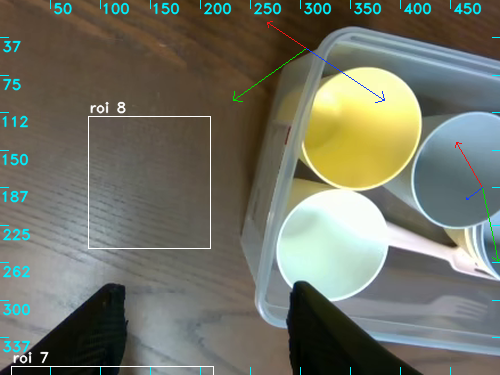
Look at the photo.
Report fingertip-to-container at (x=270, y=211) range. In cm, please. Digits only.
13.3
